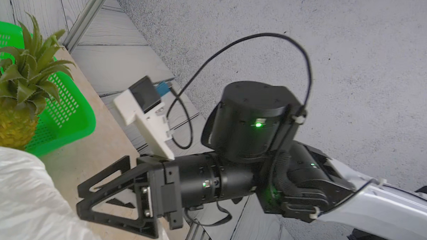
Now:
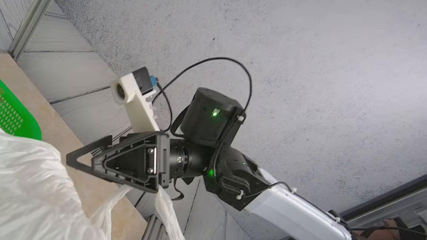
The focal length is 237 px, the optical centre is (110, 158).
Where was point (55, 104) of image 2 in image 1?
[104, 97]
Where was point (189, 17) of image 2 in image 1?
[258, 9]
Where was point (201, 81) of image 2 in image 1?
[264, 77]
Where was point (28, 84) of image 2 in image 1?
[80, 75]
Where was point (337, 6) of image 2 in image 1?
out of view
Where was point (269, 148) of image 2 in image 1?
[343, 157]
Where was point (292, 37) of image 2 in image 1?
[385, 30]
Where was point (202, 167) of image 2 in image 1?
moved
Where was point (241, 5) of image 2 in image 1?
out of view
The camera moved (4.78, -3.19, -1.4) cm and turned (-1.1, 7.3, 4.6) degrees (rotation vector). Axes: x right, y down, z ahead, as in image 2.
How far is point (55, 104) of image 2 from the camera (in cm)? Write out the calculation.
Match in image 1: (104, 97)
Lens distortion: small
Corrected for the turn = (104, 97) rotated by (1.1, -7.3, -4.6) degrees = (68, 93)
Disparity in x = 68 - 55 = 13 px
Pixels from centre = 68 - 110 = -42 px
Depth = (focal length · move right - pixels from centre · move ahead) / disparity = (237 · 4.78 - (-42) · (-1.4)) / 13 = (1132.86 - 58.8) / 13 = 1074.06 / 13 = 82.6 cm
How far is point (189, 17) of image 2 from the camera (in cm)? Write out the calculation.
Match in image 1: (258, 9)
Lens distortion: small, but non-square pixels can throw off triangulation
Depth by eye ≈ 64.3 cm
